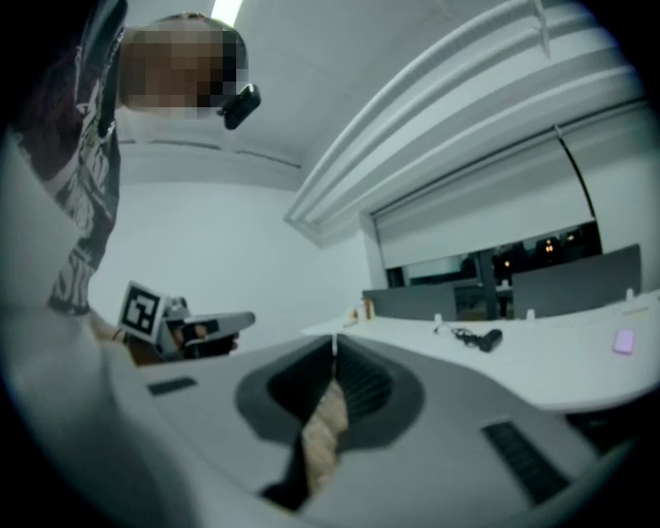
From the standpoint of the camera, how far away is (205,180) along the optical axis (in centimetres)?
144.4

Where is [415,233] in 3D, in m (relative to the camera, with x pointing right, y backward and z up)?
(0.717, -1.263, 0.244)

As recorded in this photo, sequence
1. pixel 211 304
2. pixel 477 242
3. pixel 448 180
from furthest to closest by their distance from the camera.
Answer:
pixel 211 304 > pixel 448 180 > pixel 477 242

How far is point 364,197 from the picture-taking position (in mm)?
1465

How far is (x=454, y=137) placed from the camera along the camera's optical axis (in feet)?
2.365

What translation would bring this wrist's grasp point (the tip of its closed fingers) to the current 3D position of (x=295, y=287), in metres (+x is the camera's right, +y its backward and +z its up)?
(-0.449, -1.734, -0.259)

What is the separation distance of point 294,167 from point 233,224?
1423 millimetres

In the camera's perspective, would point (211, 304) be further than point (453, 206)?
Yes

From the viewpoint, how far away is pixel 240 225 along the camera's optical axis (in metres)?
1.614

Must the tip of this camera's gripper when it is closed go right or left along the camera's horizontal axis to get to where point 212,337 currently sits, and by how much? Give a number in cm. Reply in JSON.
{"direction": "left", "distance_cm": 16.7}

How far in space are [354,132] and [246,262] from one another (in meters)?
1.561

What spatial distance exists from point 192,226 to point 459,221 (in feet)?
8.075

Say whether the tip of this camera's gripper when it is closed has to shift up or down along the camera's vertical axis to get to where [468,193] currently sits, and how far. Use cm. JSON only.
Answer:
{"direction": "up", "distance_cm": 54.3}

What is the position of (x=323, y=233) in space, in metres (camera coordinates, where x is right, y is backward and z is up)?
(-0.137, -2.145, 0.389)

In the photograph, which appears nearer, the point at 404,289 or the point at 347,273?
the point at 404,289

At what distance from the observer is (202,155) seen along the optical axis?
1.465 metres

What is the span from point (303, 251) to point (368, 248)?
0.878m

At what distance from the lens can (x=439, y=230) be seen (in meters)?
1.078

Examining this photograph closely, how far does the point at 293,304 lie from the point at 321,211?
3.898ft

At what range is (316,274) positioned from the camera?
2.030 meters

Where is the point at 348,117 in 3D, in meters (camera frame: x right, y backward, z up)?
(0.178, -1.463, 1.729)

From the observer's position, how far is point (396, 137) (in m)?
0.951

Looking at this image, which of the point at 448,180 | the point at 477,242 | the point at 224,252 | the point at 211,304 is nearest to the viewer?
the point at 477,242

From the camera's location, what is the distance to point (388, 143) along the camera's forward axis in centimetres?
101.9

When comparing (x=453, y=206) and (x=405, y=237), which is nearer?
(x=453, y=206)

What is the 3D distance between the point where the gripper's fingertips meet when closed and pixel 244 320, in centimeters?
17.7

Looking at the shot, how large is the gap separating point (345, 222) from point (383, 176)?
0.640 metres
